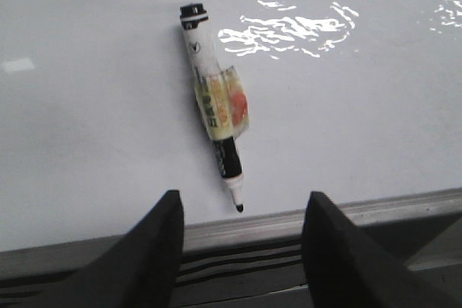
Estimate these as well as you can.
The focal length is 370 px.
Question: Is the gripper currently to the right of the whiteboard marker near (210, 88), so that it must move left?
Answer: yes

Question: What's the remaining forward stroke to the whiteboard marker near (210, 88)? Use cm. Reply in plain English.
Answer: To be level with the whiteboard marker near (210, 88), the gripper must still advance 10.4 cm.

